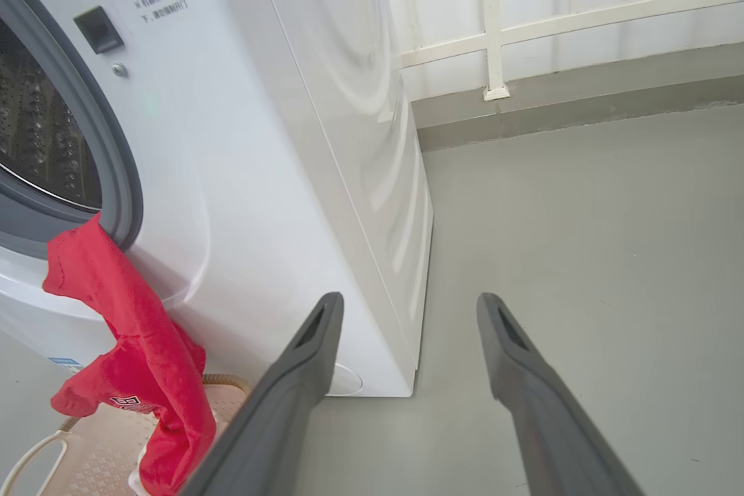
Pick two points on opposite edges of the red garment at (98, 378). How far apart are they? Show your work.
True size ≈ 15.2 cm
Edge pixels: (57, 410), (172, 321)
Size in the image = √((172 - 57)² + (410 - 321)²) = 145 px
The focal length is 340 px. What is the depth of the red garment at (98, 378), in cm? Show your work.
Depth = focal length · true size / size in the image = 340 · 15.2 / 145 = 35.6 cm
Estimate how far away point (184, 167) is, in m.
0.250
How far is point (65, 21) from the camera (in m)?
0.196
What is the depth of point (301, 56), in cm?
23.1
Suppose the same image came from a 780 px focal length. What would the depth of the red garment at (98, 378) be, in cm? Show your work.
Depth = focal length · true size / size in the image = 780 · 15.2 / 145 = 81.8 cm
